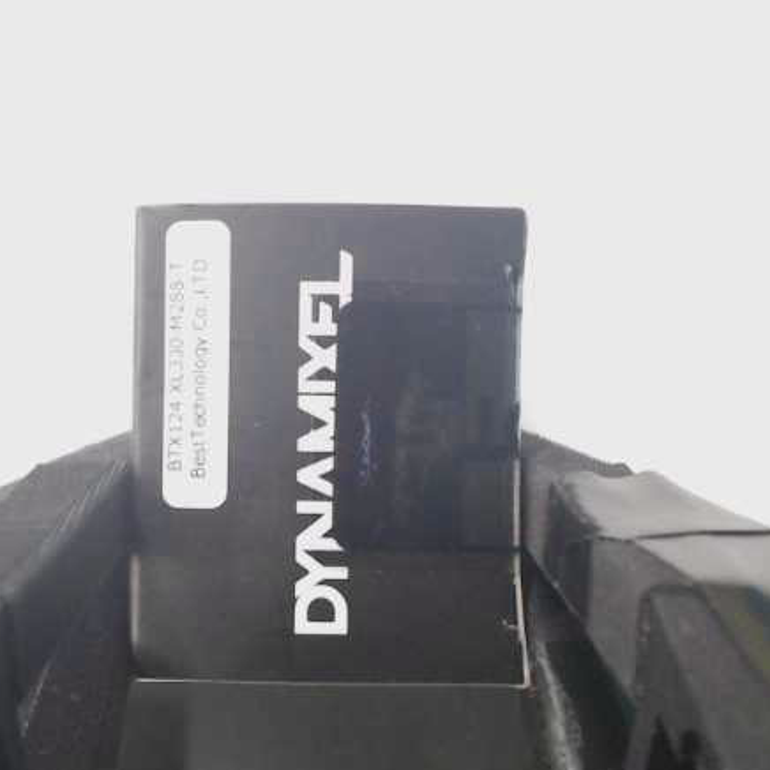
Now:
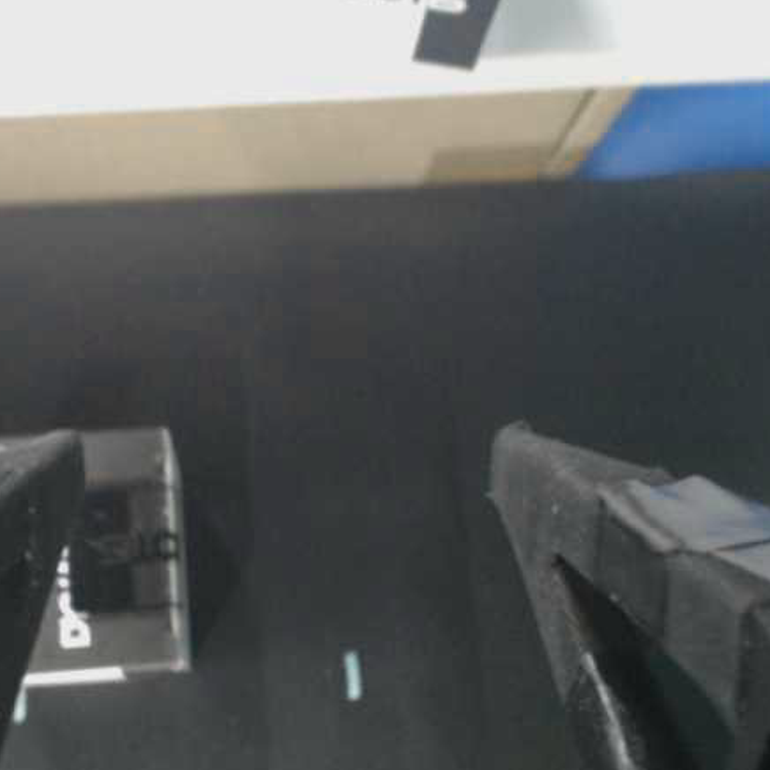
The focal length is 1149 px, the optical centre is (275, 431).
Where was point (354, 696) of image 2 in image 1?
out of view
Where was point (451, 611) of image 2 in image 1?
out of view
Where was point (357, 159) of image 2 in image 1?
hidden
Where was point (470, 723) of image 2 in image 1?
out of view
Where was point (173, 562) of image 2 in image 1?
out of view
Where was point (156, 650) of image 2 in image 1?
out of view
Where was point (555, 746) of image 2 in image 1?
out of view
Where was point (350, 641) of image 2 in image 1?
out of view
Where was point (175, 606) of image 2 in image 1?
out of view
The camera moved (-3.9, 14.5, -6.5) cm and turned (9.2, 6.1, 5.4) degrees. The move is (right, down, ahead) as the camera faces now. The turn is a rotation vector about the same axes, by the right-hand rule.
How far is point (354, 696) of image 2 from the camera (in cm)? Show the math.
In image 1: out of view, so can't triangulate
Estimated depth ≈ 32.9 cm
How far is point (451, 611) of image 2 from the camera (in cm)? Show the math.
In image 1: out of view, so can't triangulate
Estimated depth ≈ 33.5 cm
